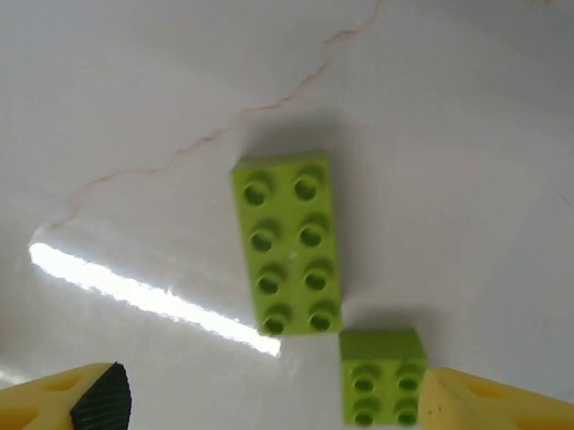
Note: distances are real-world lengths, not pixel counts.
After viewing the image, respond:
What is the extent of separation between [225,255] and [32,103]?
0.090m

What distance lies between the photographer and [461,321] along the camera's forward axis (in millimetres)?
176

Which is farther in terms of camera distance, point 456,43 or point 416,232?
point 416,232

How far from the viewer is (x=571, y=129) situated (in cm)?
15.1

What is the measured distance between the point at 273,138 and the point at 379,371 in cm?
9.5

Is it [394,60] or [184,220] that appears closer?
[394,60]

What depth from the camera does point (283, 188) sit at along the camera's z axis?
0.141 meters

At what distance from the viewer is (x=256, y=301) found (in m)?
0.153

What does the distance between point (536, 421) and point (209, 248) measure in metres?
0.124

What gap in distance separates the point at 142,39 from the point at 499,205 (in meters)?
0.138

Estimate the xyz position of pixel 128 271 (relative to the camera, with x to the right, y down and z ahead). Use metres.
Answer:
(-0.065, 0.023, 0.174)

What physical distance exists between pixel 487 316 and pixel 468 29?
107 millimetres

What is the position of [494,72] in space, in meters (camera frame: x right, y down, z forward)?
(0.068, -0.046, 0.146)

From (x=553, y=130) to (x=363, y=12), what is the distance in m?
0.076

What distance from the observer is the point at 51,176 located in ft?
0.531

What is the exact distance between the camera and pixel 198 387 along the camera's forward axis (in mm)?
192

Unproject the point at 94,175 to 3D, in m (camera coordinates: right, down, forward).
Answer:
(-0.073, -0.015, 0.161)

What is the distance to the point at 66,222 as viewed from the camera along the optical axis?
0.551ft

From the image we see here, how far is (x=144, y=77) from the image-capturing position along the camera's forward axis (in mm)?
149

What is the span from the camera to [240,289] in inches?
6.89

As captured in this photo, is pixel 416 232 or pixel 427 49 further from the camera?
pixel 416 232
